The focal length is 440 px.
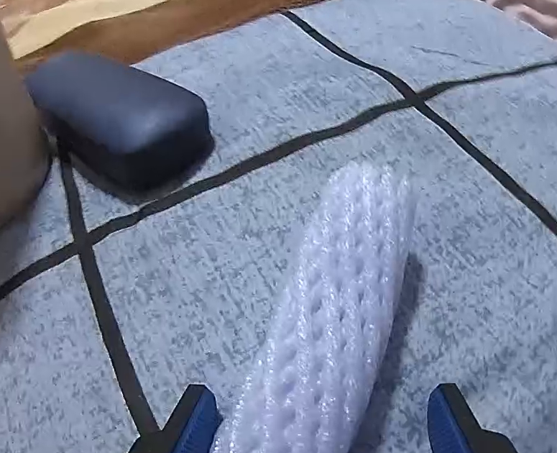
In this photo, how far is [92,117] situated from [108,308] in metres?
0.10

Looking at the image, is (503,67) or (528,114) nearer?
(528,114)

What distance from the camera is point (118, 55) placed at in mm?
378

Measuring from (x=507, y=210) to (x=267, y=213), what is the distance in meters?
0.09

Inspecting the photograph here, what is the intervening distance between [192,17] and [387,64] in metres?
0.27

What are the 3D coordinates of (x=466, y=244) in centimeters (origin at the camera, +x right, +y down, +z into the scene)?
(6.6, 0.6, 14.6)

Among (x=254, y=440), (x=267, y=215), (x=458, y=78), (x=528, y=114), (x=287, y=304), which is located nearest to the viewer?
(x=254, y=440)

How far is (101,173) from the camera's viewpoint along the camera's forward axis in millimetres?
193

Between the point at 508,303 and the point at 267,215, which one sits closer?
the point at 508,303

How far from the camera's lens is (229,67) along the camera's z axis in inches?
9.41

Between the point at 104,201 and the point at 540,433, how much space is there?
0.602ft

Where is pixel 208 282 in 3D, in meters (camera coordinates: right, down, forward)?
(-0.024, 0.019, 0.147)

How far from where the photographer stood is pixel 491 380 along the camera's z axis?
114mm

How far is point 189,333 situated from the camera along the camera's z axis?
0.14 metres

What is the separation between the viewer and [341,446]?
0.315 feet

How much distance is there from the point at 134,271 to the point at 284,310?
0.07 m

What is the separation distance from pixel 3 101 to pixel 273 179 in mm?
118

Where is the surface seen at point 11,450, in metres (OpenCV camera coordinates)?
(-0.091, 0.070, 0.114)

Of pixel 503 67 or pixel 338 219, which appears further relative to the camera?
pixel 503 67

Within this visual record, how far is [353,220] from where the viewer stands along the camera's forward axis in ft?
0.42

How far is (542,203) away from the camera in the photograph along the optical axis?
0.15 meters

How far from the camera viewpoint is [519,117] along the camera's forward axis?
0.19 metres

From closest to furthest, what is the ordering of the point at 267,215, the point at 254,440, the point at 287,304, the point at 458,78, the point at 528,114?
the point at 254,440
the point at 287,304
the point at 267,215
the point at 528,114
the point at 458,78
